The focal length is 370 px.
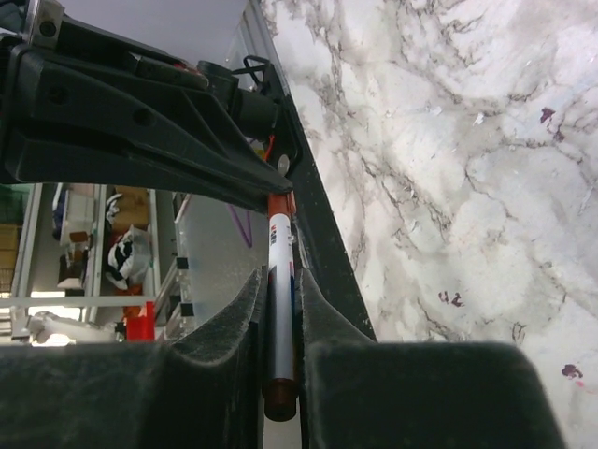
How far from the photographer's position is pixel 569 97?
215mm

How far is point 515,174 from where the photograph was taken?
0.239 metres

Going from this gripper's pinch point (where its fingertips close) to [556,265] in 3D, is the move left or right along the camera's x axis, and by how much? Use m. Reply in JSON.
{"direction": "right", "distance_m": 0.157}

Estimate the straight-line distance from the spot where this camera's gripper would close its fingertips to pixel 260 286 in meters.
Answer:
0.031

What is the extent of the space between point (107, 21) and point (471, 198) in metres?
0.678

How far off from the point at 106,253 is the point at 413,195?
2.151m

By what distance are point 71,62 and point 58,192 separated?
2380 millimetres

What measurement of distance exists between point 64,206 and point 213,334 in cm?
237.9

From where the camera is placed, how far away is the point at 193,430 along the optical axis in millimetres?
50

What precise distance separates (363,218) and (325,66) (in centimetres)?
20.2

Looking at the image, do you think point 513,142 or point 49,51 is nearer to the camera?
point 49,51

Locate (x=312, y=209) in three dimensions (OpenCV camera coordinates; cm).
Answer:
(1.3, -2.2, 43.6)

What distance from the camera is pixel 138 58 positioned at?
17.7 cm

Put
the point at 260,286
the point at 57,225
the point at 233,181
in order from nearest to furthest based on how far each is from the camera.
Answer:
1. the point at 260,286
2. the point at 233,181
3. the point at 57,225

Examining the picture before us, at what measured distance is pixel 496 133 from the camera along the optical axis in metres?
0.252

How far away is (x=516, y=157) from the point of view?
239 mm

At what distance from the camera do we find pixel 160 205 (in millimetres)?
2448

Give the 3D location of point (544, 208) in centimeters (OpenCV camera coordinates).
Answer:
(14.9, -1.2, 22.2)

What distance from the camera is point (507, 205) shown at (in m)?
0.241

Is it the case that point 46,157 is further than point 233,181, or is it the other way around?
point 233,181

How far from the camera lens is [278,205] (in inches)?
7.39

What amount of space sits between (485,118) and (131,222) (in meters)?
2.248

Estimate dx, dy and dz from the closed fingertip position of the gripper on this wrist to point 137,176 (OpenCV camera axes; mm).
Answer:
(-73, -44, 26)

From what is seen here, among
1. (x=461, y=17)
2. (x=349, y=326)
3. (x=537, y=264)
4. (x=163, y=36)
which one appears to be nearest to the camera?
(x=349, y=326)

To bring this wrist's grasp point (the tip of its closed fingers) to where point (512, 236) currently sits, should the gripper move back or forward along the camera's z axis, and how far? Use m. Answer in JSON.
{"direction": "forward", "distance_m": 0.088}

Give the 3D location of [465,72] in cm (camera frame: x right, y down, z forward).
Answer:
(12.4, -11.7, 27.5)

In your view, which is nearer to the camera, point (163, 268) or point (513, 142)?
point (513, 142)
